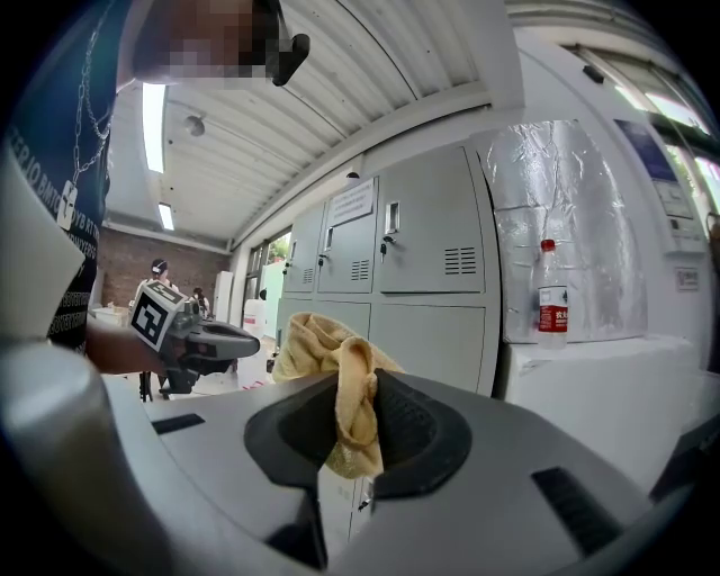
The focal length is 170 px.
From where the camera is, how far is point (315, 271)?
69.1 cm

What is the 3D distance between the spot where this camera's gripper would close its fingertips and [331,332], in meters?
0.027

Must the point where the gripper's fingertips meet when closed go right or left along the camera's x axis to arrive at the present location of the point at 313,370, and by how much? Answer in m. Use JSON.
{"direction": "left", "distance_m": 0.027}

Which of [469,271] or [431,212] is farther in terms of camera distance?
[431,212]

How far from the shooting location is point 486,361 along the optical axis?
11.39 inches

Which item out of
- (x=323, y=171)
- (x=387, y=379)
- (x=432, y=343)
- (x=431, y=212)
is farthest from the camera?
(x=323, y=171)

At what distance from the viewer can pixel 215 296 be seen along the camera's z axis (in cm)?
356.0

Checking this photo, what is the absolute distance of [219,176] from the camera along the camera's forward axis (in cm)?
170.3

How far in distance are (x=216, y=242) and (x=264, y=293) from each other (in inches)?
106.40

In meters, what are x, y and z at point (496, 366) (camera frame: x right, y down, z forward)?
(0.278, 0.166, 0.279)

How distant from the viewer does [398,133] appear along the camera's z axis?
42.52 inches

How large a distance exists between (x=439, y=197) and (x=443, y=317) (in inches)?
12.23

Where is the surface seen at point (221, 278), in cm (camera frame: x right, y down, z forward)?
(-333.4, -18.5, 334.5)

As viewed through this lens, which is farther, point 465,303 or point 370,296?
point 370,296

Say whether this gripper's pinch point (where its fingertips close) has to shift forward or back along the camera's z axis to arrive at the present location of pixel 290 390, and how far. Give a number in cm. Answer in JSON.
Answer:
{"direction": "back", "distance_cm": 3.2}

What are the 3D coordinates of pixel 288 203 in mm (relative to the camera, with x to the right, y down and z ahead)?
(-1033, -1169, 2141)

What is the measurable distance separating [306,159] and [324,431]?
2.274m

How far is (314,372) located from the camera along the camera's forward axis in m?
0.108

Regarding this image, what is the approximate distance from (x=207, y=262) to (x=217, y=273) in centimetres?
42.7

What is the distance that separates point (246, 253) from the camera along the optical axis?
12.132ft

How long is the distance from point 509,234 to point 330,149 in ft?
6.184

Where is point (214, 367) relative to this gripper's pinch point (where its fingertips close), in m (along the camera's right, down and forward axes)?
(-0.248, 0.087, 0.115)

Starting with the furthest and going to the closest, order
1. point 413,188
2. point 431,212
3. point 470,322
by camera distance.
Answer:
point 413,188, point 431,212, point 470,322

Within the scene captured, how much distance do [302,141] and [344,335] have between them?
6.800ft

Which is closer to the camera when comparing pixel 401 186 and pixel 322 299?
pixel 401 186

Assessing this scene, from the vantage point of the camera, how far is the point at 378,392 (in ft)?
0.322

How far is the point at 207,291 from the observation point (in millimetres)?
3740
